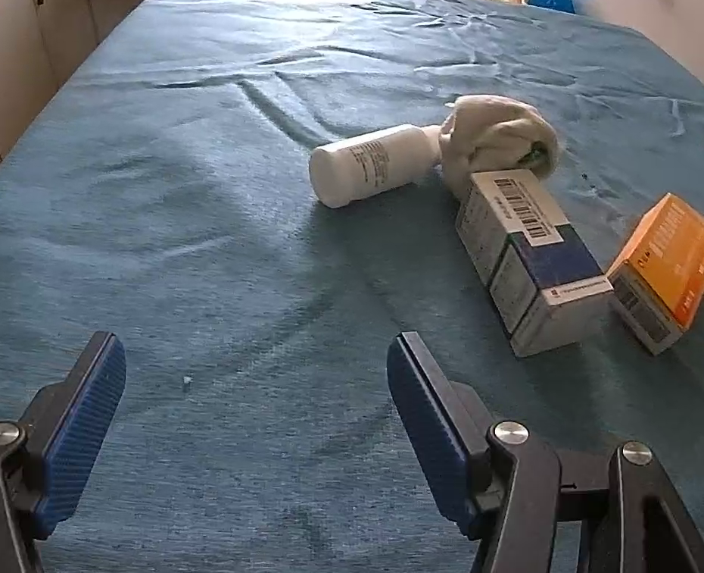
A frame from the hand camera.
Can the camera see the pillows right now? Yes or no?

no

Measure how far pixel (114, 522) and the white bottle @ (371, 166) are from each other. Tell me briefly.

Taking depth into account, pixel (114, 522) and the white bottle @ (371, 166) are 17.9 centimeters apart.

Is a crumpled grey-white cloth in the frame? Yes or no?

yes

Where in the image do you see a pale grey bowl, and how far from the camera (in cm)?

I can't find the pale grey bowl in this picture.

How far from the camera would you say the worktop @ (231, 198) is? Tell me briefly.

The worktop @ (231, 198) sits 22.2 centimeters from the camera.

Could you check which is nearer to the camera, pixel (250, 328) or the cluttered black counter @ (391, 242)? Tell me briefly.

I can't see the cluttered black counter here.

